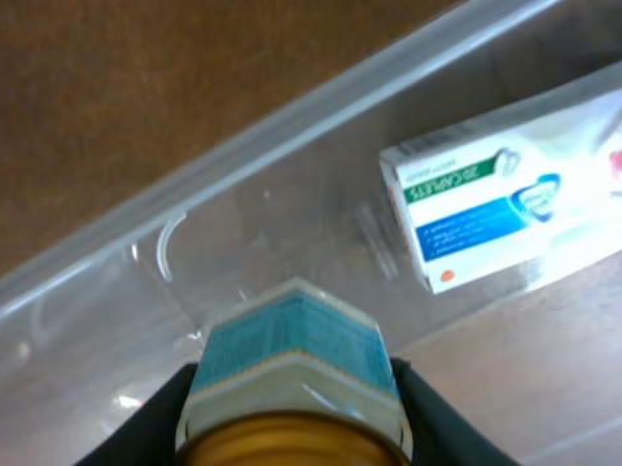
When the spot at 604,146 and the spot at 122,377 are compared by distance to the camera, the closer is the spot at 604,146.
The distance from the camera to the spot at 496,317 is 195 mm.
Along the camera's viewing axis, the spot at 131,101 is 158 mm out.
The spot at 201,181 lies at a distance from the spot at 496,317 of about 145 mm.
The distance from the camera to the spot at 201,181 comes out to 168 mm.
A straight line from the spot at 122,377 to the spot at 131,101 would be 125 mm long.
